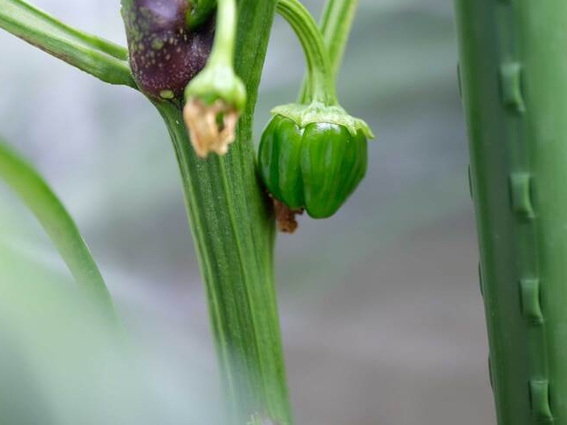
### How much farther than point (476,85) is the green sepal at (323,117) from the camera? Report lengths in millimetres.
27

### How much farther than point (518,175) is the green unripe fruit at (313,158) from the camera? Report lengths in millimetres.
23

### Depth of the curved stem at (310,48) from the viewer? Report lengths in millimetres.
169

### The curved stem at (310,48) from the green sepal at (323,117), distance? Report lengths in millimetres.
10

